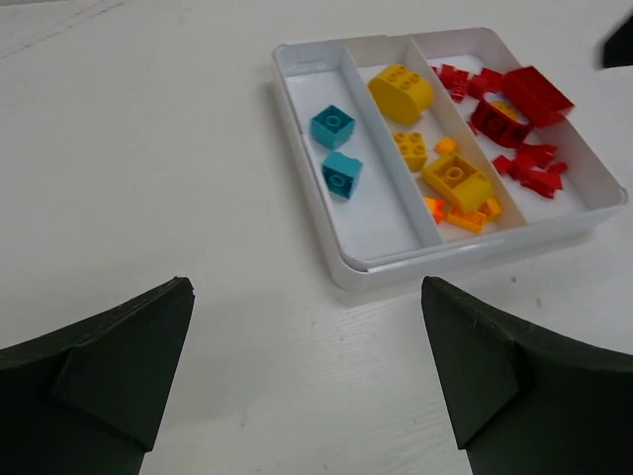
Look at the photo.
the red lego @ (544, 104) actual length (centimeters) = 6.8
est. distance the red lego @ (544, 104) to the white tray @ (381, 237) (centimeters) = 20.6
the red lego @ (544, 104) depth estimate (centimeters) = 36.4
